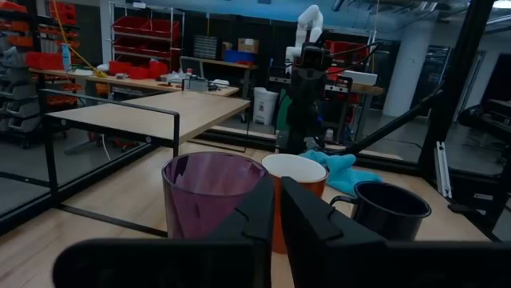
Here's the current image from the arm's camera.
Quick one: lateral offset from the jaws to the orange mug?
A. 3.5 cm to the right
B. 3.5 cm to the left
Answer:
A. 3.5 cm to the right
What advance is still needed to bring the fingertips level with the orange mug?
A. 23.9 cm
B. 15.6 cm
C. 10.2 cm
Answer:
A. 23.9 cm
